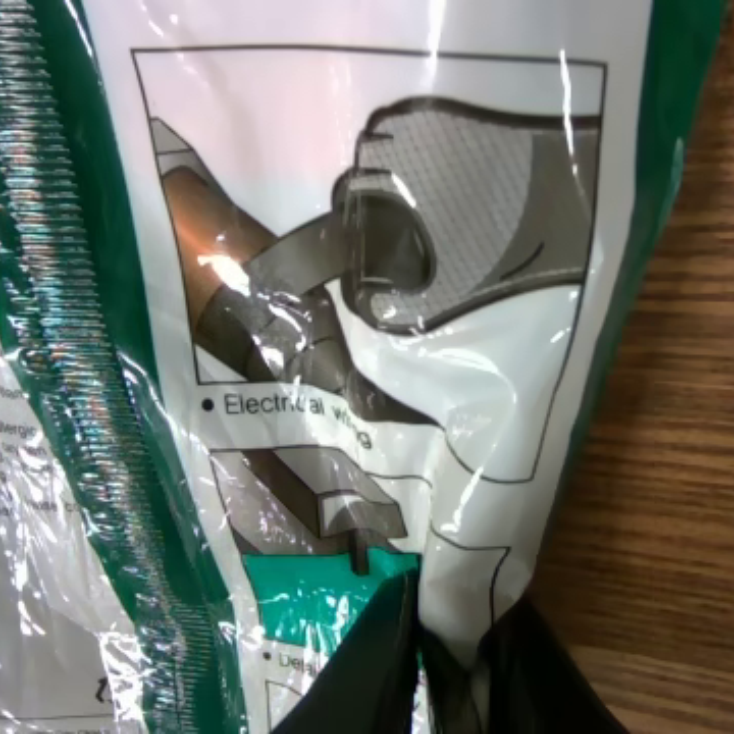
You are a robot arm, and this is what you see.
From the hand's current position, the packet seen at (229, 241) is to the left.
In the wrist camera image, pointing straight at the packet seen at (229, 241) requires the gripper to move up.
